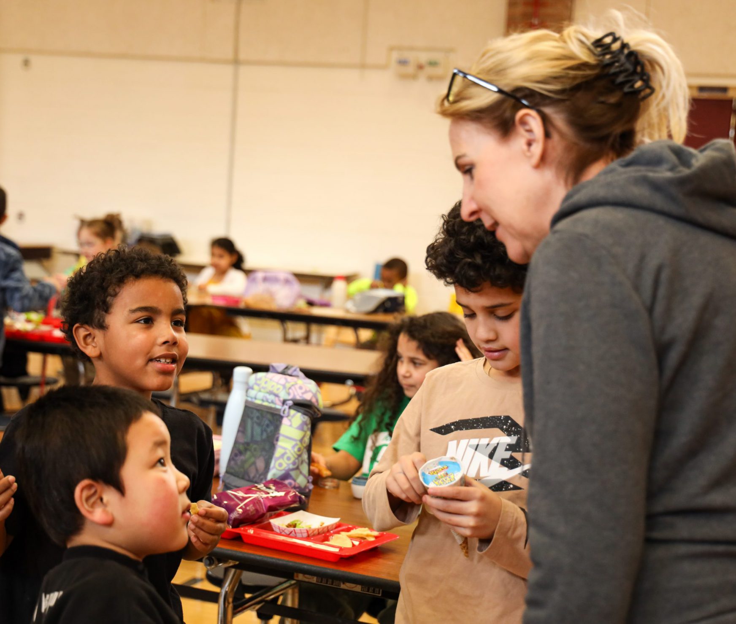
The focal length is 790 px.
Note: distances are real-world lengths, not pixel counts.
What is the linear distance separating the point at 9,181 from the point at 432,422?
10.7 metres

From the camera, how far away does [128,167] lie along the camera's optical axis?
10.5m

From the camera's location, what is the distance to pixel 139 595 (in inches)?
44.6

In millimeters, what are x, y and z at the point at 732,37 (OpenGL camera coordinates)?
(3992, 3007, -8695)

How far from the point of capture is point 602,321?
79 centimetres

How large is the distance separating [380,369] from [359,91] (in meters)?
7.52

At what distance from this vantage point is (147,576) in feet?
4.28

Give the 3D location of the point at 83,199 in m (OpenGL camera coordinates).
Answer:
(-3.80, 1.50, -10.62)

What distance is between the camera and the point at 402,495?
4.91 feet

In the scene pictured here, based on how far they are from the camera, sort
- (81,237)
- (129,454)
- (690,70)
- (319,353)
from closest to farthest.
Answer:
(129,454) < (319,353) < (81,237) < (690,70)

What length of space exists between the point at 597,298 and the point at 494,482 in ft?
2.80

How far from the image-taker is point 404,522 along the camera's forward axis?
1601mm

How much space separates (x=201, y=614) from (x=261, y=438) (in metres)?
1.41

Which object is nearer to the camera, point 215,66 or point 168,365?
point 168,365

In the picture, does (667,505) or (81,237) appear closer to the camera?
(667,505)

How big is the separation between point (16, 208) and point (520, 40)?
11106 millimetres

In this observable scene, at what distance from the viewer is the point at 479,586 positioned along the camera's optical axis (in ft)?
5.03

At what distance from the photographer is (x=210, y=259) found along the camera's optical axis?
30.7 feet

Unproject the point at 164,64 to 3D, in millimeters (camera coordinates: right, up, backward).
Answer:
(-2626, 3204, -10258)

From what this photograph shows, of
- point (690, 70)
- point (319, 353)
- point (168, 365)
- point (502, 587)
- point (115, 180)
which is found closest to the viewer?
point (502, 587)

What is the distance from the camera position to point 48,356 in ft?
29.8

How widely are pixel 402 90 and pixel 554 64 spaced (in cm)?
895

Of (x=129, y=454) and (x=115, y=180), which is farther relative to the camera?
(x=115, y=180)
